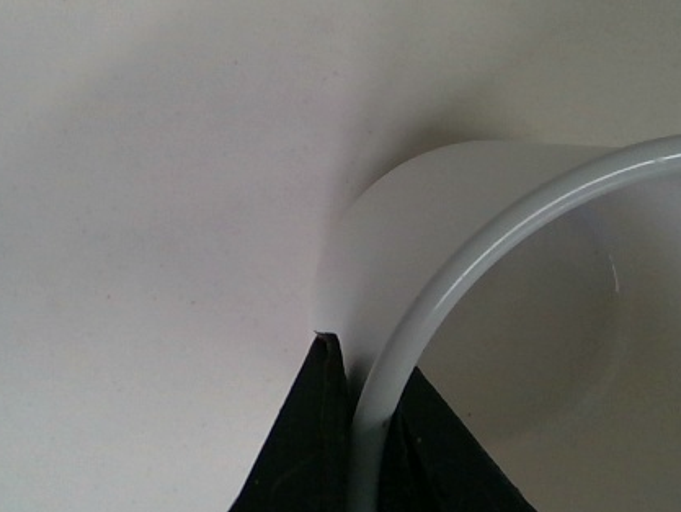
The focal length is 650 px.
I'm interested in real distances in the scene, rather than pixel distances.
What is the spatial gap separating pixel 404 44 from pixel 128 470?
130 millimetres

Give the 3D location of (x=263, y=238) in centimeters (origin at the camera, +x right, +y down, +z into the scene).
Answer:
(-2.0, -0.5, 16.6)

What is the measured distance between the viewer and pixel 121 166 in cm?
16.0

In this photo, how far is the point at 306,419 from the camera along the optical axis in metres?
0.08

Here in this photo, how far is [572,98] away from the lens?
170 millimetres

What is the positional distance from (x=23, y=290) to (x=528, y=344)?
5.13 inches

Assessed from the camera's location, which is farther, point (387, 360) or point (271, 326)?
point (271, 326)

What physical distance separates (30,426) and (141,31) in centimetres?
10.5

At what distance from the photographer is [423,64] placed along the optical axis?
0.17 metres

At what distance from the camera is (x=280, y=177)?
16.5cm

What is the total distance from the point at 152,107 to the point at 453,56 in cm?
7.7

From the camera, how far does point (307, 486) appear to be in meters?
0.07

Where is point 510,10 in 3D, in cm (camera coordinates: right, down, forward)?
(4.3, -6.3, 16.7)

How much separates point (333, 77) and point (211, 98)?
31mm

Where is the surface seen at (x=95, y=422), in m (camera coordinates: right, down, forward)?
(-0.063, 0.043, 0.166)

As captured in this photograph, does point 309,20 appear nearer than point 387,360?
No

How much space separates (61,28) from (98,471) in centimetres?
11.4

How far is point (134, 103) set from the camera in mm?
159

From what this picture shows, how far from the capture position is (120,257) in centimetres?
16.3

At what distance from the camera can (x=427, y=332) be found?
7.7 cm

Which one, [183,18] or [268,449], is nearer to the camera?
[268,449]
